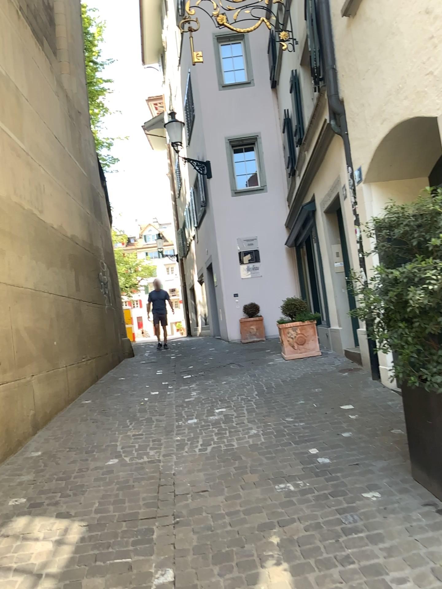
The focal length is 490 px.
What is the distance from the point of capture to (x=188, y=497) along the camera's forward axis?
3.07m

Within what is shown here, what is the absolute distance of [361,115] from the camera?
4.66m

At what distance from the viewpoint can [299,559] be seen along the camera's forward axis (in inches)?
88.7

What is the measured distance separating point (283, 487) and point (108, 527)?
1.05 meters

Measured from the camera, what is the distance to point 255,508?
2.80m

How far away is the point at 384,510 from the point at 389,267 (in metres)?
1.29

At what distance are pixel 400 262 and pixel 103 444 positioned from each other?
116 inches

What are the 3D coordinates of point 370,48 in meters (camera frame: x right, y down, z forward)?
(1.32, -2.17, 4.39)

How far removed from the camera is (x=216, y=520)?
2.73m

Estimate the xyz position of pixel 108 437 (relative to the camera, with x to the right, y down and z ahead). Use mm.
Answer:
(-1029, 1308, 4473)

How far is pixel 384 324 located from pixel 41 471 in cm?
274

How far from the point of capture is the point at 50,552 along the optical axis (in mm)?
2559

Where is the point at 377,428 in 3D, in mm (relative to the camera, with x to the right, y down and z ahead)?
(1227, 1066, 3895)

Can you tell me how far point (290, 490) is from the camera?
297 cm

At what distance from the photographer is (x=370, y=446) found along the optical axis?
3510 millimetres

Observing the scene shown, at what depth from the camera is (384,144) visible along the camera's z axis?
4.41 metres
